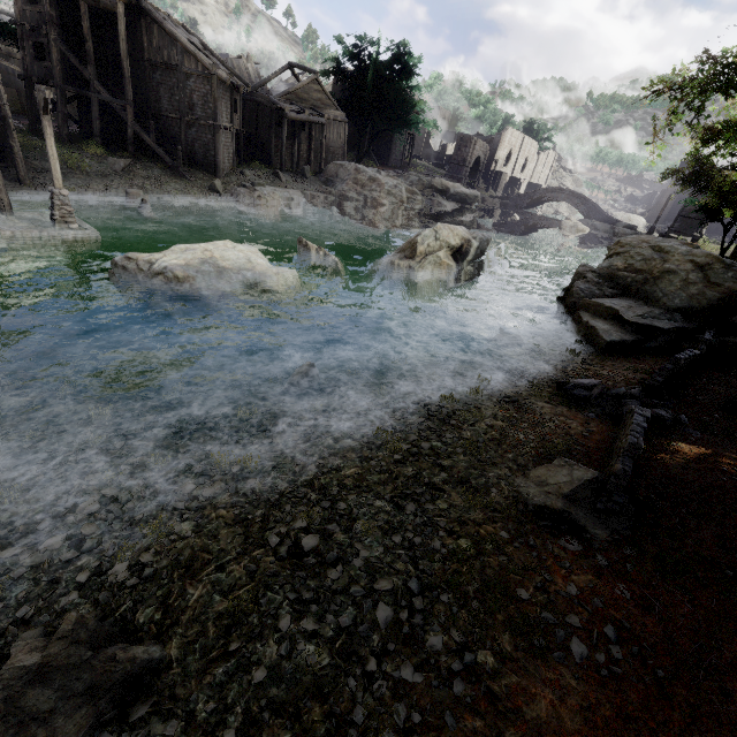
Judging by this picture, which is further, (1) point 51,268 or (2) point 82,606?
(1) point 51,268

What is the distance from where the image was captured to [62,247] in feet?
52.2

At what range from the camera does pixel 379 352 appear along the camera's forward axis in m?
12.1

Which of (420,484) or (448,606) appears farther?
(420,484)

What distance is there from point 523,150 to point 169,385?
80225mm

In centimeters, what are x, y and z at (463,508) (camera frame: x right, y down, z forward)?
(148, 219, 576)

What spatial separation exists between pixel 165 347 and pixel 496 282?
19.8 metres

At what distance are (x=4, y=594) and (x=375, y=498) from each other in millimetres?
4757

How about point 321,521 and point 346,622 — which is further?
point 321,521

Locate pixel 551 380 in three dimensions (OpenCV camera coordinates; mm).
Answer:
(5305, 351, 10711)

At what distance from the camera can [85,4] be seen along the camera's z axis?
2273cm

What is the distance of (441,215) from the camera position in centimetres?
4144

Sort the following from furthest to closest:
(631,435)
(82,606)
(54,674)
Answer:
(631,435) > (82,606) > (54,674)

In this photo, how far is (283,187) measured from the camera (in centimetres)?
3183

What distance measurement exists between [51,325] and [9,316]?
1354 millimetres

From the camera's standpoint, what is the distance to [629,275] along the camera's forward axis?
16859 millimetres

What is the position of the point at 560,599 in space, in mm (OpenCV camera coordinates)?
(2264, 2727, 4352)

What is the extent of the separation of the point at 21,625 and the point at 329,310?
13207 mm

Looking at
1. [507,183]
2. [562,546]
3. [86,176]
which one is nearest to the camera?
[562,546]

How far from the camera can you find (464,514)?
5.64m

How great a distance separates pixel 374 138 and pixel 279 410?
45205 mm

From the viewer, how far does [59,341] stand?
1051cm

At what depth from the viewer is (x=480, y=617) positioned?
4.16 meters
